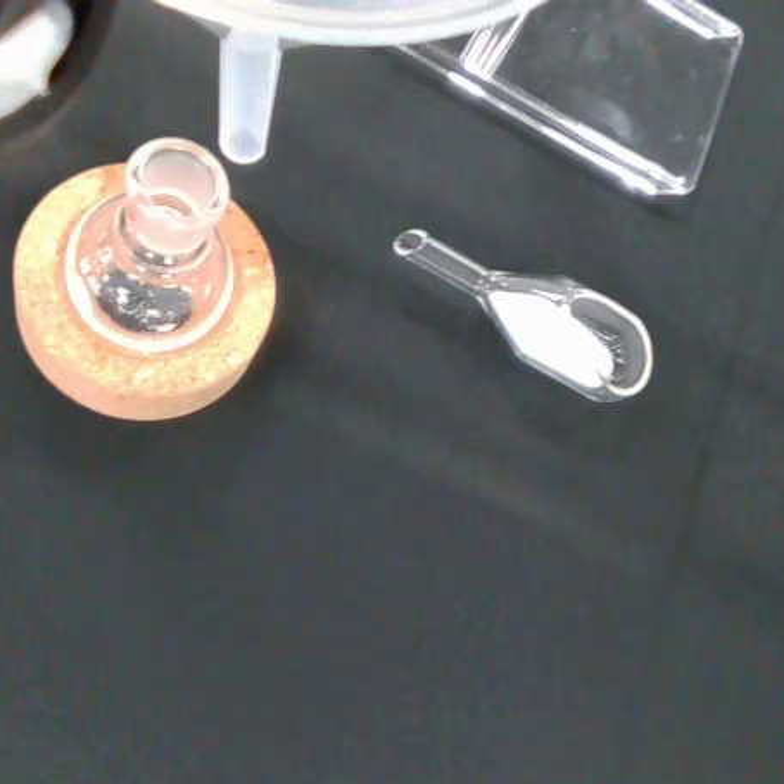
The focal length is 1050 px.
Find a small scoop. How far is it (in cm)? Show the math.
Location: (544, 328)
Edge pixels: (398, 238), (649, 376)
Size in pixels = sqrt((649 - 398)**2 + (376 - 238)**2) = 286 px
Physical size ~ 10.8 cm
Depth = focal length * physical size / size in pixels = 1050 * 10.8 / 286 = 39.7 cm
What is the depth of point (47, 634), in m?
0.32
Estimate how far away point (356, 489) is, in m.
0.37
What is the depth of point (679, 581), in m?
0.40
